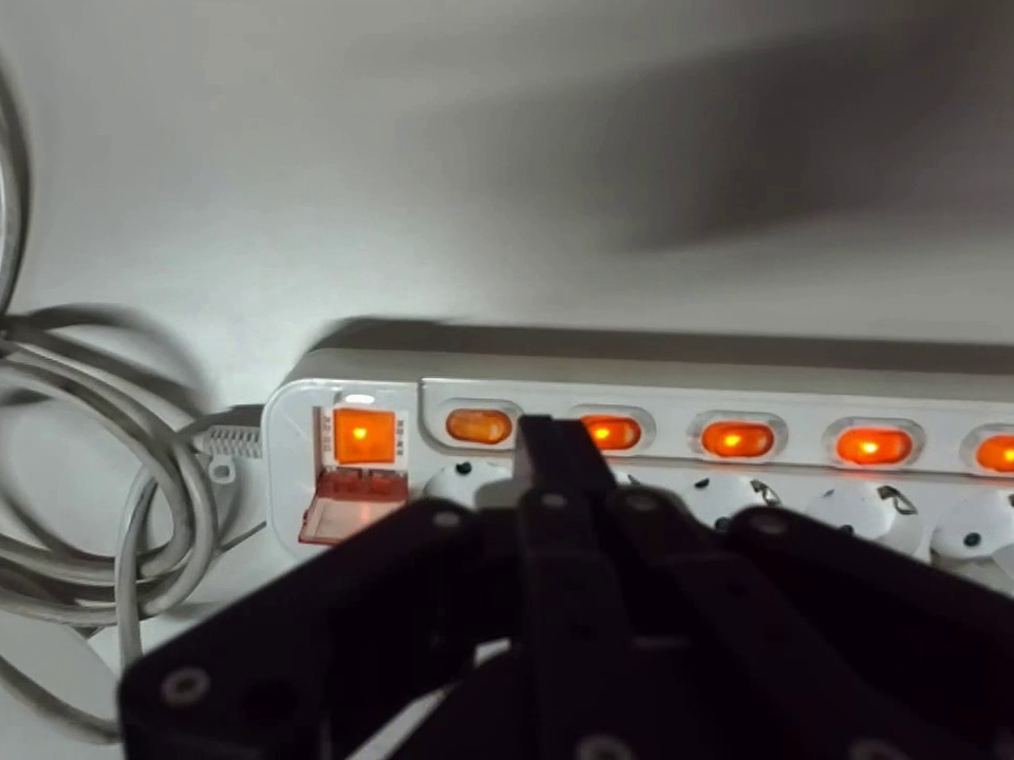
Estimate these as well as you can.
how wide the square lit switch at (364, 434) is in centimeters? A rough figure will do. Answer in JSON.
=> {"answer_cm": 2}
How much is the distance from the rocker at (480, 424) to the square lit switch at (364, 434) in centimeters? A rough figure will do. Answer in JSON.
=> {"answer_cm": 4}
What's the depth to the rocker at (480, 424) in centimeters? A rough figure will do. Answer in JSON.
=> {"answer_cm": 26}
